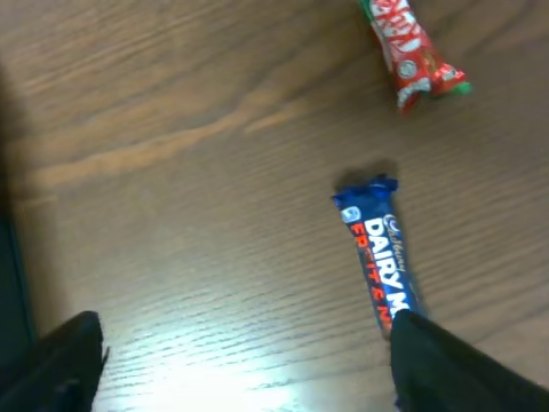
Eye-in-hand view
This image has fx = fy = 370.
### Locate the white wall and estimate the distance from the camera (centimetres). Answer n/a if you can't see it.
n/a

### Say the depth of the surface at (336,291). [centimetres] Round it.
Maybe 24 cm.

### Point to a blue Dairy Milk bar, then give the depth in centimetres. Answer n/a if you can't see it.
(381,263), 21 cm

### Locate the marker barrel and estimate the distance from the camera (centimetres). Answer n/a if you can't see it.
n/a

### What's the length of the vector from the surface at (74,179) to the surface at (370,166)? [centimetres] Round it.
Estimated: 20 cm.

